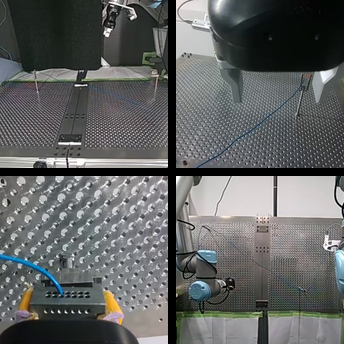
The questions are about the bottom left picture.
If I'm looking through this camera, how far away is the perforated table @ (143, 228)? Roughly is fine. 10 inches.
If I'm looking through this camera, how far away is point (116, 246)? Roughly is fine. 11 inches.
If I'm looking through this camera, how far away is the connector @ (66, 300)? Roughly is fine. 5 inches.
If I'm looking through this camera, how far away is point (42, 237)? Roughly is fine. 10 inches.
